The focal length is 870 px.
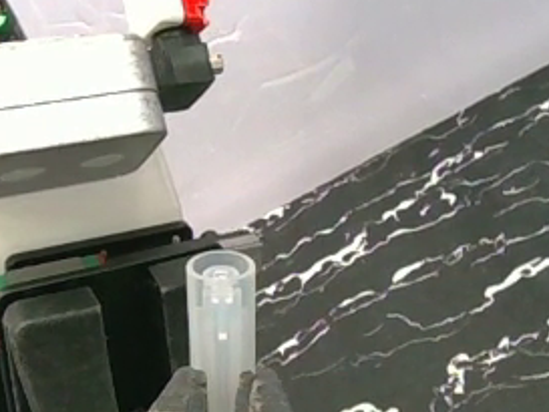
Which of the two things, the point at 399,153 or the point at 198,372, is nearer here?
the point at 198,372

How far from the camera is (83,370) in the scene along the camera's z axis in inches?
8.05

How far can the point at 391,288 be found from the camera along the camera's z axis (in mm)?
624

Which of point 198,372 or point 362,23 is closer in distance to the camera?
point 198,372

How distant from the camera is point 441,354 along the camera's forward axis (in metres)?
0.560

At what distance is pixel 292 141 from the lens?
76.9 centimetres

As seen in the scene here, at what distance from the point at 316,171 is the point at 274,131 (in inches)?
1.98

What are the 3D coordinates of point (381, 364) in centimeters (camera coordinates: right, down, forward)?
(7.1, 10.6, 57.2)

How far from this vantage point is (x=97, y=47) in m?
0.187

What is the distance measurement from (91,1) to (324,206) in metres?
0.244

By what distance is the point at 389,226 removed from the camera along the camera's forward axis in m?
0.677

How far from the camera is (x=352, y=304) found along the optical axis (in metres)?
0.627

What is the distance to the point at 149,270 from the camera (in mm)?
217

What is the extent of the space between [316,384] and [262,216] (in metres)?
0.212

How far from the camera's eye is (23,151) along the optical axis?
17.6cm

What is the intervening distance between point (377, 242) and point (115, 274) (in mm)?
467

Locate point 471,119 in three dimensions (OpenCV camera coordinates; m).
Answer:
(0.164, -0.071, 0.737)

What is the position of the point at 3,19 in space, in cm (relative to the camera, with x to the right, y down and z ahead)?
(-7.8, -5.3, 25.4)

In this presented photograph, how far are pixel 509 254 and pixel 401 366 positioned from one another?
0.113 metres

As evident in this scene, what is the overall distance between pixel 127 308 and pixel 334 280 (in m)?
0.444
